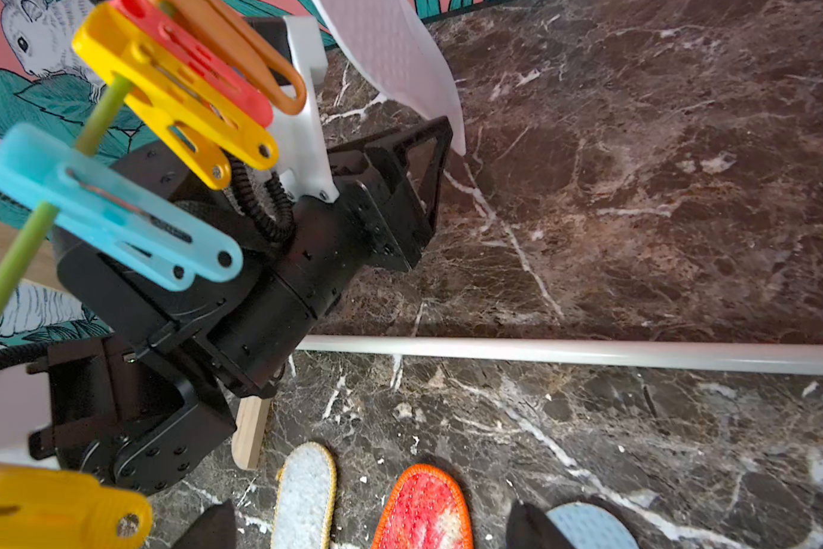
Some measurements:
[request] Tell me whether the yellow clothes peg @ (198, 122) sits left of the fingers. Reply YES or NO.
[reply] YES
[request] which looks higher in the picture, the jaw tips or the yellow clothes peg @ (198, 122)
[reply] the yellow clothes peg @ (198, 122)
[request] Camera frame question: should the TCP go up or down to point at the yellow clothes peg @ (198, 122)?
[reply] up
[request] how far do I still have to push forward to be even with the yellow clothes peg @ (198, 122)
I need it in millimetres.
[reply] 64 mm
